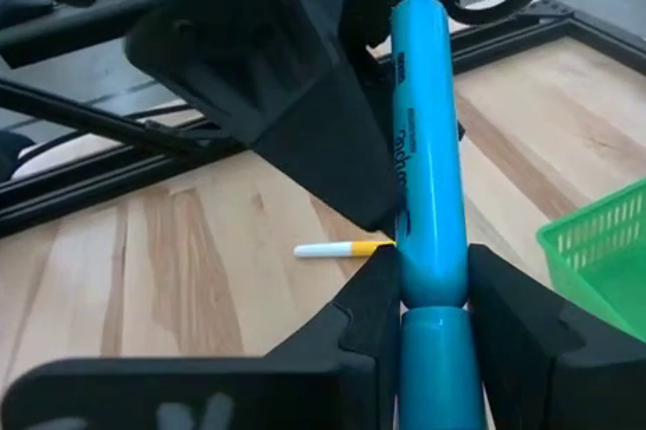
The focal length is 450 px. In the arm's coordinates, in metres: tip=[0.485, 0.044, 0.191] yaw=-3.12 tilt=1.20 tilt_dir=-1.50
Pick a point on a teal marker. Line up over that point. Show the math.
Teal marker: at (421, 181)
Spot straight below the gripper: (432, 258)
Offset right in the image ≈ -0.001 m
Offset up in the image ≈ 0.009 m
Image right, in the arm's axes = (cos(yaw), sin(yaw)) = (cos(-3.12), sin(-3.12)) = (-1.000, -0.022)
Image up, in the arm's axes = (-sin(yaw), cos(yaw)) = (0.022, -1.000)
Move = offset right * image right + offset up * image up = -0.001 * (-1.000, -0.022) + 0.009 * (0.022, -1.000) = (0.001, -0.009) m
Target = tip + move = (0.485, 0.044) + (0.001, -0.009) = (0.486, 0.035) m
Distance to move = sqrt(0.001^2 + (-0.009)^2) = 0.009 m
Lined up before moving (within 0.02 m)? 0.009 < 0.02, so yes
